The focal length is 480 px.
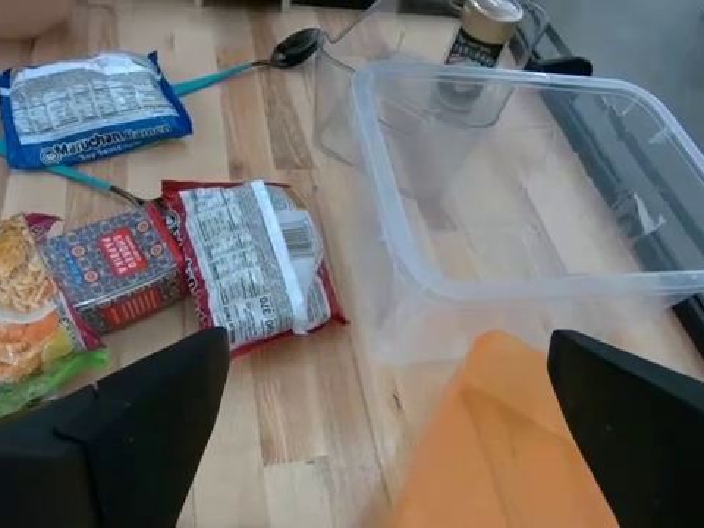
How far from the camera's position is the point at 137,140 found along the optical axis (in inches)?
16.52

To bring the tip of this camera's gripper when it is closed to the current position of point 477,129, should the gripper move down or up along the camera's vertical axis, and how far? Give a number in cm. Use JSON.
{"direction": "up", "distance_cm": 12.6}

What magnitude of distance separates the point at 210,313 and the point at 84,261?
91 mm

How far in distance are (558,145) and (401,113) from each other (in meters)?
0.145

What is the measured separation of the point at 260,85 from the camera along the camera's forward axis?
514 mm

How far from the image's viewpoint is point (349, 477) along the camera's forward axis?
1.045ft

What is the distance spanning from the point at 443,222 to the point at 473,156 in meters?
0.079

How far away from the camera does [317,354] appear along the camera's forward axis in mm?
361

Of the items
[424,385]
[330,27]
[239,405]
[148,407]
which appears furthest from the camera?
[330,27]

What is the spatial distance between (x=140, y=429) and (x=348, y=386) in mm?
291

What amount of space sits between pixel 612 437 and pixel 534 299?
171 millimetres

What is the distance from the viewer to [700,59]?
2.775m

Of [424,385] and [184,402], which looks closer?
[184,402]

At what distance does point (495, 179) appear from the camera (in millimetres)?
512

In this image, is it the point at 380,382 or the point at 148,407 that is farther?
the point at 380,382

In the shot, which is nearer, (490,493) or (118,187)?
(490,493)

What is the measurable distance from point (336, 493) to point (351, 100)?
0.250m

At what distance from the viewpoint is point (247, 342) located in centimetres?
32.2

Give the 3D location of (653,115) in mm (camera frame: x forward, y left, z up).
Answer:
(375, -236, 117)

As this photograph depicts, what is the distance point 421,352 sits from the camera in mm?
365

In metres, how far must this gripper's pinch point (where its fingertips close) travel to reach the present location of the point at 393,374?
0.266

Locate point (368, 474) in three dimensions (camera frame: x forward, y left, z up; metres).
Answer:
(0.322, -0.011, -0.142)

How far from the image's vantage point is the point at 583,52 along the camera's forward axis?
2.550m

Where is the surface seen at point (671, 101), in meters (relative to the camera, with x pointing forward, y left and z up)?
(2.456, -1.636, 0.831)

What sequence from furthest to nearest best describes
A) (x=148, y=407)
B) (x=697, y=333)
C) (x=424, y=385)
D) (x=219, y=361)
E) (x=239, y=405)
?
(x=697, y=333), (x=424, y=385), (x=239, y=405), (x=219, y=361), (x=148, y=407)

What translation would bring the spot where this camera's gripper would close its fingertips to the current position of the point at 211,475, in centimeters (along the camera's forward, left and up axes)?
(19.1, 9.8, -11.5)

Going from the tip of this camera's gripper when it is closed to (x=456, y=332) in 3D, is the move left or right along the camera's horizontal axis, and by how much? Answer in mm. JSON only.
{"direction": "right", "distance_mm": 63}
